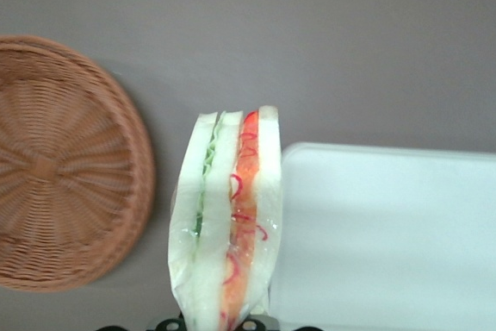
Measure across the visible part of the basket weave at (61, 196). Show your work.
Actual span ≈ 27.9 cm
Endpoints: (61, 45), (61, 289)
Span in pixels = 289 − 45 = 244 px
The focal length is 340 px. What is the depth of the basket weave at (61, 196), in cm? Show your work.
Distance from the camera = focal length × actual span ÷ span in pixels = 340 × 27.9 ÷ 244 = 38.9 cm
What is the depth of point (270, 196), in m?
0.143
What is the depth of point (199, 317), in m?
0.118
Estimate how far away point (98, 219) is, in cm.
42.5
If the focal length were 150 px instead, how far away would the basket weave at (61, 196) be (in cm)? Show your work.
Distance from the camera = focal length × actual span ÷ span in pixels = 150 × 27.9 ÷ 244 = 17.2 cm
